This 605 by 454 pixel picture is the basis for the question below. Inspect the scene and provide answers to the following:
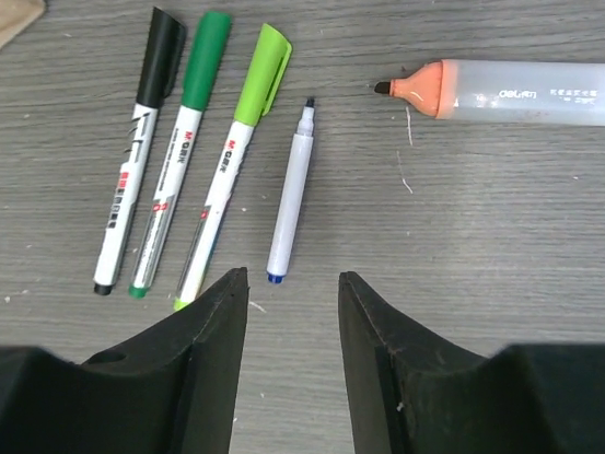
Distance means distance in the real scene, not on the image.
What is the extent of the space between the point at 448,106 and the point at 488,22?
4.0 cm

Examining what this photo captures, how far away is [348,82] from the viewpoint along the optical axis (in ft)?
0.619

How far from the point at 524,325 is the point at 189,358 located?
182 millimetres

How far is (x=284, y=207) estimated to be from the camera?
199 mm

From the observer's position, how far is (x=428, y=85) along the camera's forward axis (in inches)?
6.83

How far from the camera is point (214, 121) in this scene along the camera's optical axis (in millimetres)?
200

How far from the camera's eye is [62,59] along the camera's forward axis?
20.2 cm

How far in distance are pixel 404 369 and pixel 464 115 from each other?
14.0 centimetres

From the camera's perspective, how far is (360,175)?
0.198 meters

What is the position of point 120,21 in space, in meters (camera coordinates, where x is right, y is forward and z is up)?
(-0.083, 0.194, 0.094)

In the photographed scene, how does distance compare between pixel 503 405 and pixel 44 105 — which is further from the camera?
pixel 44 105

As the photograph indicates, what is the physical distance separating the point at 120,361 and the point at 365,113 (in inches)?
6.01

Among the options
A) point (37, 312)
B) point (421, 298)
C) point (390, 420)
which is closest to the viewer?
point (390, 420)

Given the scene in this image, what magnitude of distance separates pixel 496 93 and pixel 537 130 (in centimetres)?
3.0

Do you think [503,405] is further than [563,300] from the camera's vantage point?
No

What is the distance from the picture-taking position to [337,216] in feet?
0.667

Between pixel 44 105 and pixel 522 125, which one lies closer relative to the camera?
pixel 522 125

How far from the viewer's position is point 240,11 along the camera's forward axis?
0.614 ft

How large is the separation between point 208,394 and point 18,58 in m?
0.204

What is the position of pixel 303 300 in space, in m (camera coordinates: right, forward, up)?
(0.000, 0.216, -0.037)

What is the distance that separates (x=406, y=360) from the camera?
70 millimetres

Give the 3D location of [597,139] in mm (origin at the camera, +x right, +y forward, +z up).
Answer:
(125, 182, 37)

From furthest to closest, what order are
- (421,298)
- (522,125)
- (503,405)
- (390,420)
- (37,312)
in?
(37,312) > (421,298) > (522,125) > (390,420) > (503,405)
